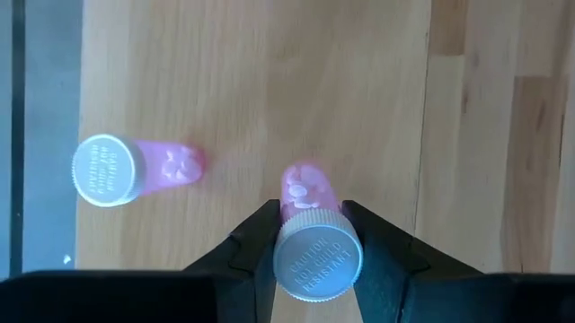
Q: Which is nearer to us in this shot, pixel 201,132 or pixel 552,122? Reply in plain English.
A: Comparing how far pixel 201,132 and pixel 552,122 are from the camera, the nearer is pixel 201,132.
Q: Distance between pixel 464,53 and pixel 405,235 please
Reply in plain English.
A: Pixel 464,53 and pixel 405,235 are 26.8cm apart.
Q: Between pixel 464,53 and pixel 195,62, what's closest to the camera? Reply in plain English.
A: Of pixel 464,53 and pixel 195,62, the shallower in depth is pixel 195,62.
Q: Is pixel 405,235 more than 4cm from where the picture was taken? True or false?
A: True
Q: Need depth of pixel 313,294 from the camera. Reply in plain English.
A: Looking through the camera, pixel 313,294 is about 8.0cm away.
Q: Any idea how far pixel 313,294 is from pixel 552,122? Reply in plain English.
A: As the crow flies, pixel 313,294 to pixel 552,122 is 30.7cm.
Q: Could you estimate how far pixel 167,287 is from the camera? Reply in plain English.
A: Pixel 167,287 is at a depth of 3.4cm.
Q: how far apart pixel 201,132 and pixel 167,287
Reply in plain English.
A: Taking depth into account, pixel 201,132 and pixel 167,287 are 13.6cm apart.
